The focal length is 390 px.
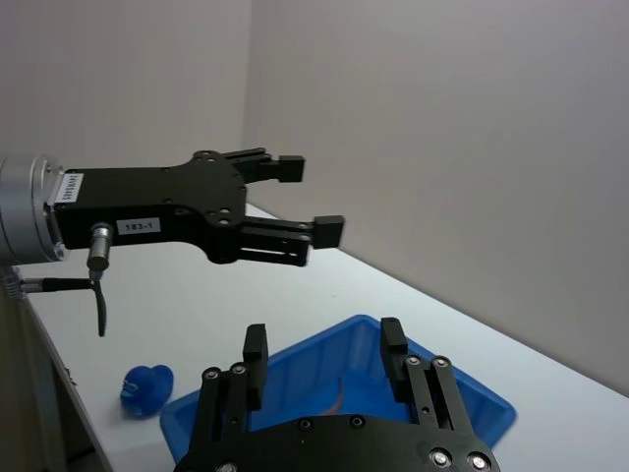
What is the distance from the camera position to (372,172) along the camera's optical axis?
67.9cm

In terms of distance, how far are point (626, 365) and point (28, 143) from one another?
35.90 inches

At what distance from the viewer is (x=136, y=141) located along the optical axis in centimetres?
73.9

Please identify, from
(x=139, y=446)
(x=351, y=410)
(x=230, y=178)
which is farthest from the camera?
(x=351, y=410)

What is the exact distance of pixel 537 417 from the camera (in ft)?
1.378

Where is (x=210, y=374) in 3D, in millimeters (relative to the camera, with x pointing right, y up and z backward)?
(-39, -53, -147)

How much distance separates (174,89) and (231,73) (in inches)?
5.22

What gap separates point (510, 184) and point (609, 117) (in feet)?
0.422

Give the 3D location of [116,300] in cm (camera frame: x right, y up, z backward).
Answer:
(-26.8, -8.8, -52.7)

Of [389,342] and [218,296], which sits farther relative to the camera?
[218,296]

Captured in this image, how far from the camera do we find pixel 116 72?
66.7 centimetres

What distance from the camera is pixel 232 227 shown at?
0.197 m

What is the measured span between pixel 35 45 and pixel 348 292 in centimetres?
60.8

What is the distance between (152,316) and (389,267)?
15.73 inches

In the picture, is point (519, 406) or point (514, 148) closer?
point (519, 406)

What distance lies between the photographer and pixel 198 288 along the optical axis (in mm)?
575

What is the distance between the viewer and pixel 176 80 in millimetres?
743

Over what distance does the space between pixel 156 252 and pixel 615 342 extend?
0.671 meters

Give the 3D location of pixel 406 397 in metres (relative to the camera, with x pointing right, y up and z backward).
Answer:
(0.035, -0.061, -0.145)

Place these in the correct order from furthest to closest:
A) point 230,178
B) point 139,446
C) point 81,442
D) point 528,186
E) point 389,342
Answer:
point 81,442
point 528,186
point 139,446
point 230,178
point 389,342

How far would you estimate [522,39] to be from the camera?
0.480m

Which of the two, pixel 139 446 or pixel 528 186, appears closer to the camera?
pixel 139 446

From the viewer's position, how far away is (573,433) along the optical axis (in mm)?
405
